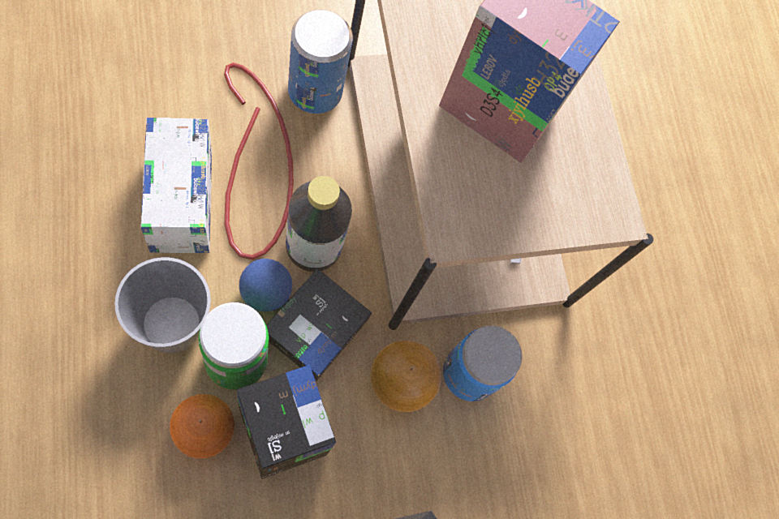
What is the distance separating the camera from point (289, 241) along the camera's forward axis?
0.900 metres

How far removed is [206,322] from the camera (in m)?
0.785

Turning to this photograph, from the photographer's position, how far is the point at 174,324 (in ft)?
2.938

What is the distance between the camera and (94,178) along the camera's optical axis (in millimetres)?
939

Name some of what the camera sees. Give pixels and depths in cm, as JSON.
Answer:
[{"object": "can", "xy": [318, 60], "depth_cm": 89.3}]

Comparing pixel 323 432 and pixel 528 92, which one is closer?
pixel 528 92

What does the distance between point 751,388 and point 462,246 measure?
0.454 m

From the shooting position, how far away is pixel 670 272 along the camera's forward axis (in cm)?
100.6

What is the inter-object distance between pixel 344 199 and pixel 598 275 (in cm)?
27.4

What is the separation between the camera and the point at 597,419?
934 millimetres

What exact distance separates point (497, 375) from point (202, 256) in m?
0.350

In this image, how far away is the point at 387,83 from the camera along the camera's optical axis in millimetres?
1015

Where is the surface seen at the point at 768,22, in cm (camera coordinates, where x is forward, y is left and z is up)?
(115.2, -52.1, 32.6)

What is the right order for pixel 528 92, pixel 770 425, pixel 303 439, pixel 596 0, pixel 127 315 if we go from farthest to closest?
pixel 596 0, pixel 770 425, pixel 127 315, pixel 303 439, pixel 528 92

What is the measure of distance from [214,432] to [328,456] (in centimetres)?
12.8

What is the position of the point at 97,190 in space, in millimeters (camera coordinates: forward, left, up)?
(935, 325, 77)

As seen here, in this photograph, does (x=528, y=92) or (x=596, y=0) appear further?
(x=596, y=0)

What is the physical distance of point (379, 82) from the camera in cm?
101.4
